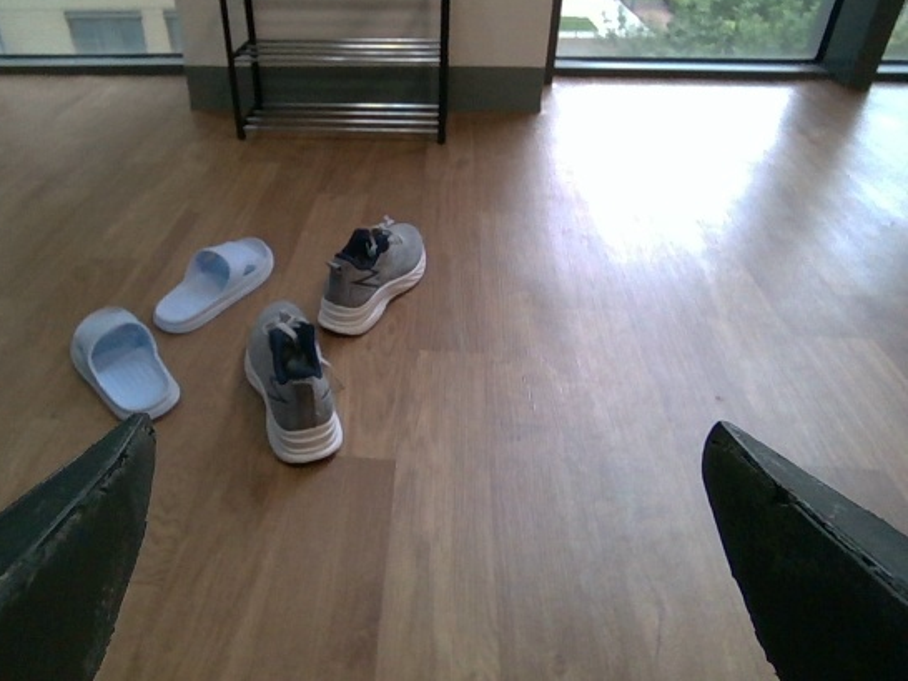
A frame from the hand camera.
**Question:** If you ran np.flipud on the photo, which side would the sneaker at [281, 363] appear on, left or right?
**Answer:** left

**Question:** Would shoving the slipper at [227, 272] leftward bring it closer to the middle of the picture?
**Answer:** no

